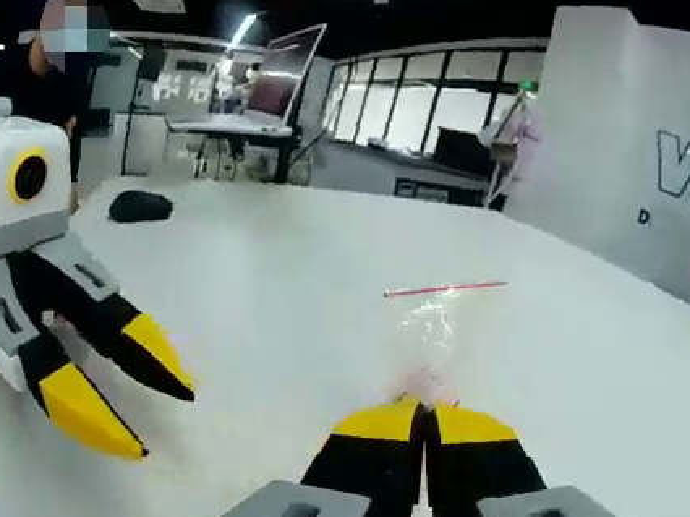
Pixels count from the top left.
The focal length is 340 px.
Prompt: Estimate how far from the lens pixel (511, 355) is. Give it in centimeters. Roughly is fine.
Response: About 29 centimeters

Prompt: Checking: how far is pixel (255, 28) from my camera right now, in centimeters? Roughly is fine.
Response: About 417 centimeters

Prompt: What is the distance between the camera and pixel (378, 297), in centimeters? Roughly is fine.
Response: About 37 centimeters

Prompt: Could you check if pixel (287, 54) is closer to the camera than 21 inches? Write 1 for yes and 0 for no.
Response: 0

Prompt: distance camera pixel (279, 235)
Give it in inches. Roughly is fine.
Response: About 19 inches

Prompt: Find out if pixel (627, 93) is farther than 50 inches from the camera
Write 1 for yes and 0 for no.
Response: 1

